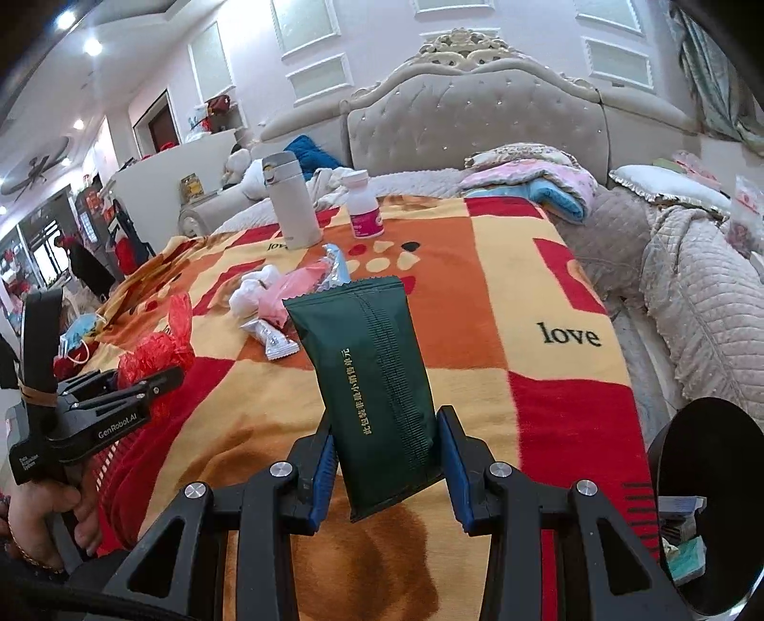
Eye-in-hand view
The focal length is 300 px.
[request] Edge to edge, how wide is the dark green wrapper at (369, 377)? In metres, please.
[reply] 0.040 m
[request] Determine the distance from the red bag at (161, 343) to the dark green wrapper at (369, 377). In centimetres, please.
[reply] 21.4 cm
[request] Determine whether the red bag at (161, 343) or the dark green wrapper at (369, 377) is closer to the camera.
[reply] the dark green wrapper
